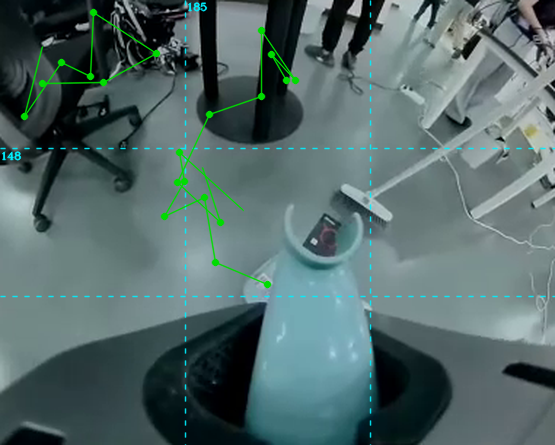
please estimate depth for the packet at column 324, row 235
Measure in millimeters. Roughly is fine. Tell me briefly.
882 mm from the camera.
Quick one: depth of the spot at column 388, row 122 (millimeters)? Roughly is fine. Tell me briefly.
1252 mm, roughly.
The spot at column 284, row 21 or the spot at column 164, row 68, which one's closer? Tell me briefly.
That would be the spot at column 284, row 21.
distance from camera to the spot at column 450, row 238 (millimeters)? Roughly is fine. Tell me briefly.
958 mm from the camera.
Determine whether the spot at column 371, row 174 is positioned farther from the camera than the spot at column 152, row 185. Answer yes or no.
yes
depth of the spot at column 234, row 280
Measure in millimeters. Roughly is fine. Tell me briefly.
That's 772 mm.
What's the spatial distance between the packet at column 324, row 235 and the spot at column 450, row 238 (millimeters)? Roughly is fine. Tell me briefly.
Approximately 716 mm.
